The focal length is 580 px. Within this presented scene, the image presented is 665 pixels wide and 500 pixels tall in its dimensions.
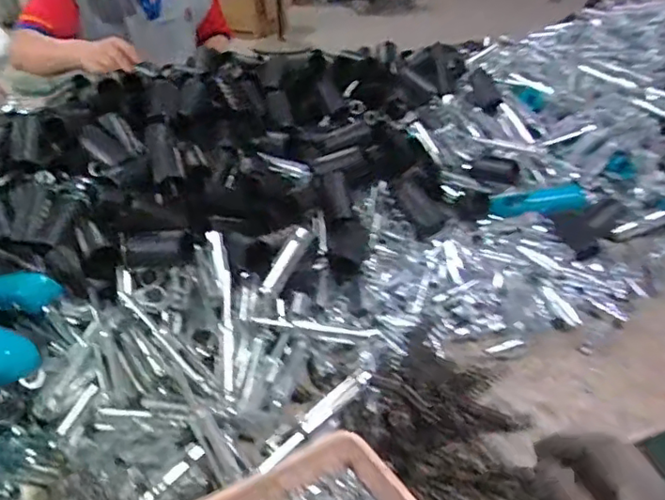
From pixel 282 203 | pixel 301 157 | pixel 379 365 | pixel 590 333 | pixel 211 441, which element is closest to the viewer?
pixel 211 441

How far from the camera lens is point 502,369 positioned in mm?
567

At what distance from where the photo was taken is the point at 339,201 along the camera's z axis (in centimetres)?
68.2

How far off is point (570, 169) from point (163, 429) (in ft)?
2.151

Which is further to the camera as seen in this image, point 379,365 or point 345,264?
point 345,264

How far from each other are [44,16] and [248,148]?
1.007 meters

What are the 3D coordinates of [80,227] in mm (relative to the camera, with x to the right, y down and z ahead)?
(-254, -22, 586)

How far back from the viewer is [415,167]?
2.364 ft

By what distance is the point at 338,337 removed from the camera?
1.891 feet

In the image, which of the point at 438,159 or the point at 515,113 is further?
the point at 515,113

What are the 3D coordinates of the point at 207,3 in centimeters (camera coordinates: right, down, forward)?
(-37.5, -73.8, 173.8)

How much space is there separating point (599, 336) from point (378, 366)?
0.242m

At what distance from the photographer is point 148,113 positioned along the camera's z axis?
0.720 metres

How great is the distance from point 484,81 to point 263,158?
1.306ft

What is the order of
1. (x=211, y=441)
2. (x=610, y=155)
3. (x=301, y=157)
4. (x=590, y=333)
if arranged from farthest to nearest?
(x=610, y=155) > (x=301, y=157) > (x=590, y=333) > (x=211, y=441)

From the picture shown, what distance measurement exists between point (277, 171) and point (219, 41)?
128.2 cm

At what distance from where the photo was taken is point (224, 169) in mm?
728

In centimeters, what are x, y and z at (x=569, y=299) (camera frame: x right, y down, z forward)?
(26.1, 5.4, 64.0)

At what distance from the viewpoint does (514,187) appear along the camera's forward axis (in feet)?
2.658

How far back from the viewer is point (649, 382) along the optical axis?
1.820 ft

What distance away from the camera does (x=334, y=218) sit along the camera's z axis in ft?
2.228

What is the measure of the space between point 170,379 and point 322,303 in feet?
0.573

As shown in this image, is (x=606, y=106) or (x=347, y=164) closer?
(x=347, y=164)
